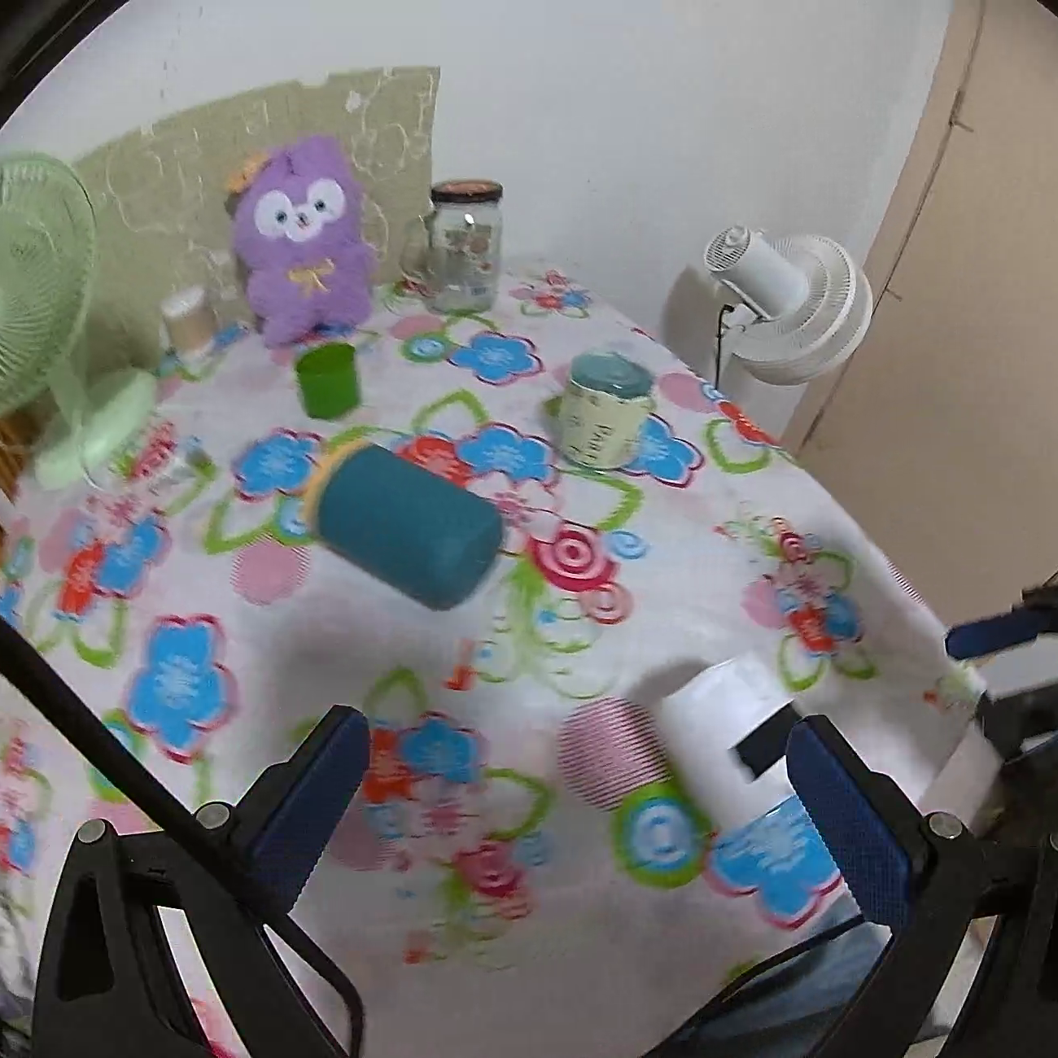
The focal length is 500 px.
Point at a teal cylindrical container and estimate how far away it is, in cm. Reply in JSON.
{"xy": [408, 530], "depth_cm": 24.8}
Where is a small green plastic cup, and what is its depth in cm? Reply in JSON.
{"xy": [327, 379], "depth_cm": 33.1}
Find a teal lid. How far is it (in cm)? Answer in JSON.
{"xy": [611, 372], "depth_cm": 31.9}
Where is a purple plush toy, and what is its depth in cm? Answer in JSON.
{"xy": [303, 237], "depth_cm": 34.8}
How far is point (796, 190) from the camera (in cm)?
71.5
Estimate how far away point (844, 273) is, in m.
0.602
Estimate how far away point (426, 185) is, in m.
0.449
